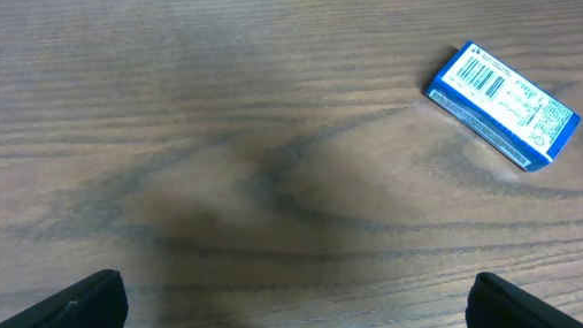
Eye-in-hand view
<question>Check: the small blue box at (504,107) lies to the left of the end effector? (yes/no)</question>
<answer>No</answer>
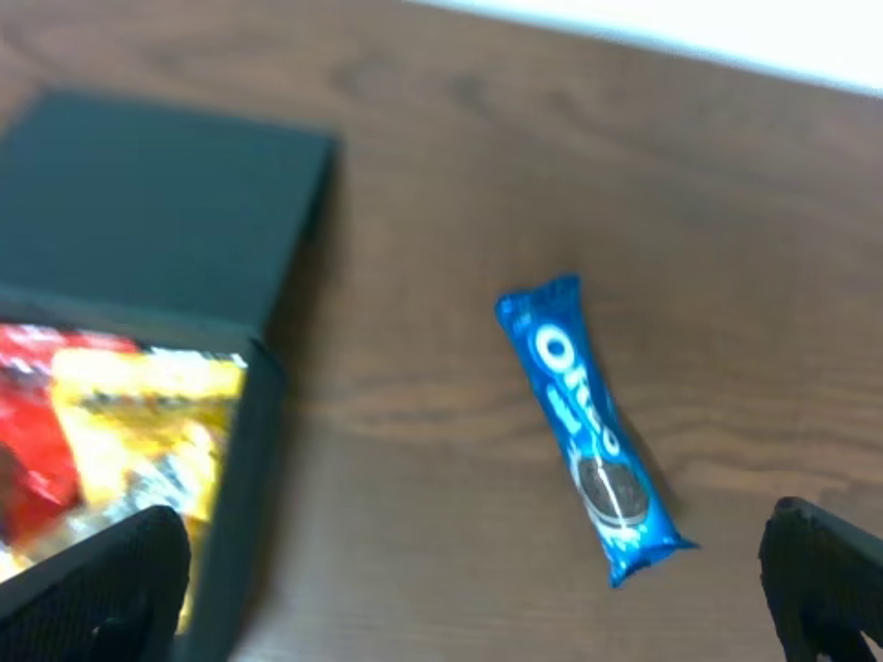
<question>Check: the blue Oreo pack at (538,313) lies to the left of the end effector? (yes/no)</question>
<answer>No</answer>
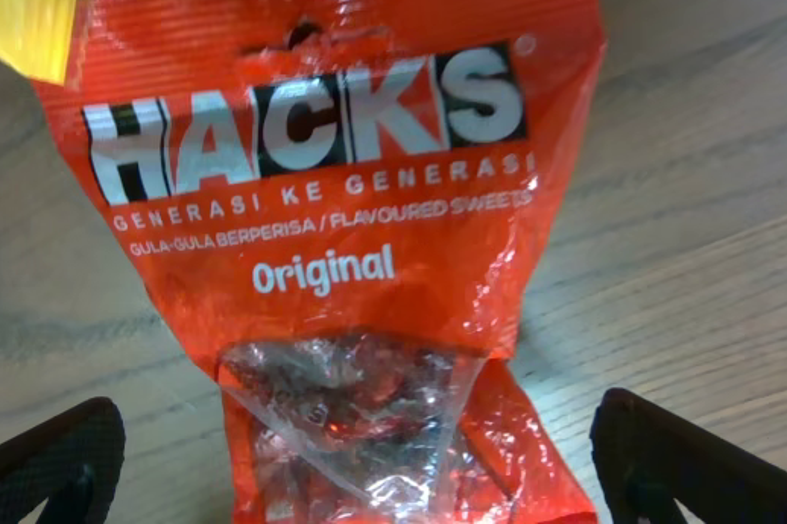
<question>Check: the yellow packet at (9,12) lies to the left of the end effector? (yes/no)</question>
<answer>Yes</answer>
